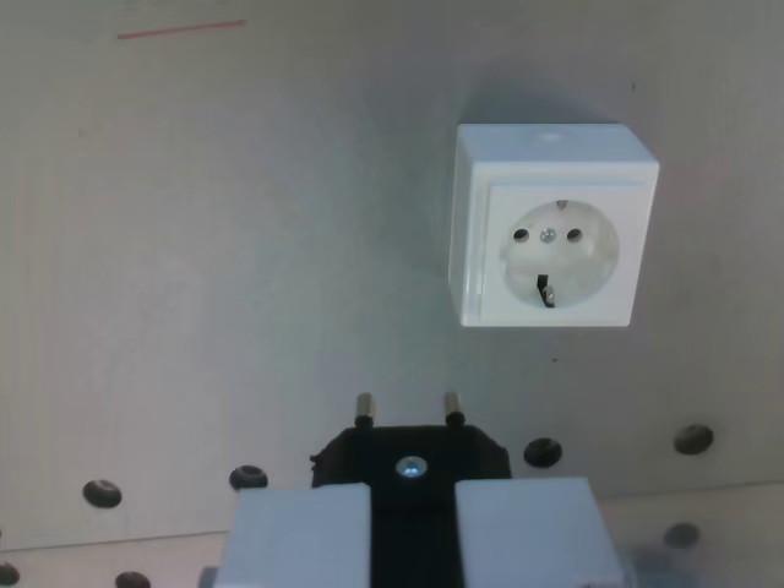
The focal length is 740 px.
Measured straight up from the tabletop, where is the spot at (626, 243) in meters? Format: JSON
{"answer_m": 0.052}
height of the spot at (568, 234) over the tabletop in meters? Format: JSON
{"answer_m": 0.035}
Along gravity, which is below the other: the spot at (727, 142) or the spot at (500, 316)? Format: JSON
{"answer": "spot at (727, 142)"}
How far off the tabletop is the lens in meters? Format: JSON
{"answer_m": 0.281}
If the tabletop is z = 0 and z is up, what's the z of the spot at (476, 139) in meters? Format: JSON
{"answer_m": 0.020}
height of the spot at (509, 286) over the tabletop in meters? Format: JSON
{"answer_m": 0.050}
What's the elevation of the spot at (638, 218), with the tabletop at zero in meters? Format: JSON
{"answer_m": 0.051}
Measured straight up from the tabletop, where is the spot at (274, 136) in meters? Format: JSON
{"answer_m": 0.000}
